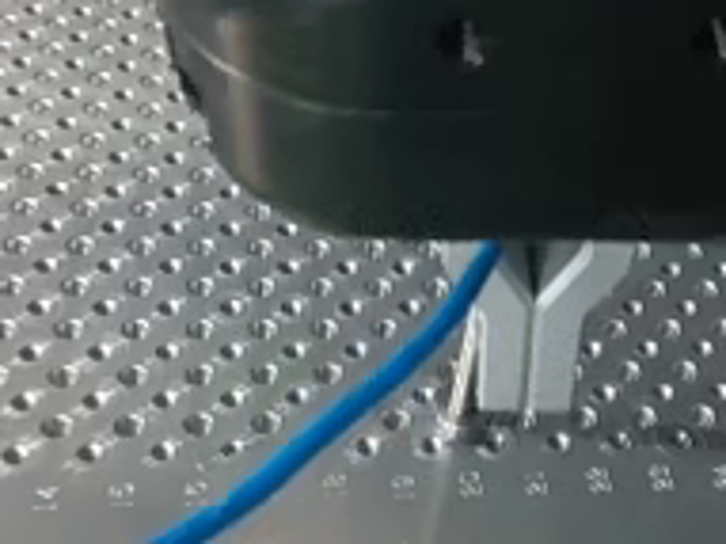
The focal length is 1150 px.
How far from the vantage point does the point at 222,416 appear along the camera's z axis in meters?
0.350

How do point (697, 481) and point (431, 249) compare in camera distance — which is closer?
point (697, 481)

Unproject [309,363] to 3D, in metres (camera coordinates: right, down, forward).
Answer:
(-0.017, 0.029, 0.369)

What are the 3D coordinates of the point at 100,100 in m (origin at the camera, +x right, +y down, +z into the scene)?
(-0.102, -0.067, 0.464)

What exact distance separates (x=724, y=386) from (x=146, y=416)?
0.187m

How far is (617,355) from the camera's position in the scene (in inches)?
15.04

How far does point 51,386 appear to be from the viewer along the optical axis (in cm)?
35.4

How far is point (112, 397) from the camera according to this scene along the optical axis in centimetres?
35.2

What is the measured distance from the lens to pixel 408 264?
40.9 cm

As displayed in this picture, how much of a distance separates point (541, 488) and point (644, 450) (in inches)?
1.50

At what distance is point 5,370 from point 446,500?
0.457ft

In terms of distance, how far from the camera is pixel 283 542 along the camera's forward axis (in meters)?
0.318

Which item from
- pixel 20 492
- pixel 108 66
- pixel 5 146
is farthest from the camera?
pixel 108 66

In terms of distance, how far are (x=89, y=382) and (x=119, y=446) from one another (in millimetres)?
27

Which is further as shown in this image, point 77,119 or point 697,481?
point 77,119

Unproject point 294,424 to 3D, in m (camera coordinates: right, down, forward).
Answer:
(-0.021, 0.046, 0.350)

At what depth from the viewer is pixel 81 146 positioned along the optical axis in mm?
441

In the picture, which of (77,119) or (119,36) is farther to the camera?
(119,36)

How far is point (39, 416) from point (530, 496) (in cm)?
14.6

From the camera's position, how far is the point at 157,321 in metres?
0.377

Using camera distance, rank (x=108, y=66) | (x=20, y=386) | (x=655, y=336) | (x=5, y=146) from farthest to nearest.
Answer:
(x=108, y=66), (x=5, y=146), (x=655, y=336), (x=20, y=386)

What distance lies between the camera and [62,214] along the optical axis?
0.412m

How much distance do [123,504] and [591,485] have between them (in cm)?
13.6
